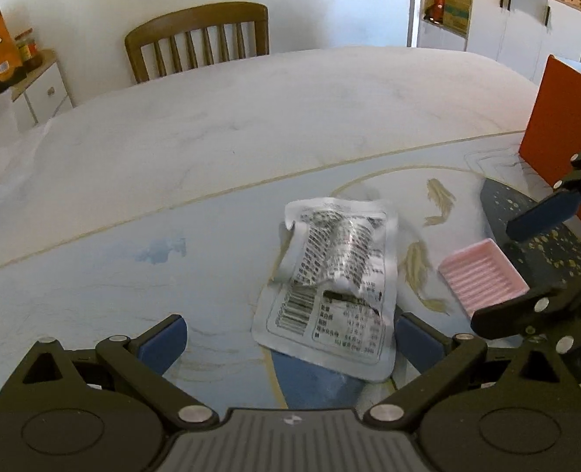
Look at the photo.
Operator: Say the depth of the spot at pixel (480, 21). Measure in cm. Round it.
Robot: about 171 cm
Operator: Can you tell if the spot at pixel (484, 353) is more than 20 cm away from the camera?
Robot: no
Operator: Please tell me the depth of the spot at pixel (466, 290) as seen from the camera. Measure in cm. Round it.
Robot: about 16 cm
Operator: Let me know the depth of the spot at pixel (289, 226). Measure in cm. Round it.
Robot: about 20 cm
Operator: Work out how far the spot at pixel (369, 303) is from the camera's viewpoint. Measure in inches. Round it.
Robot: about 6 in
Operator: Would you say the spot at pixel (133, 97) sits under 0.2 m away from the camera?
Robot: no
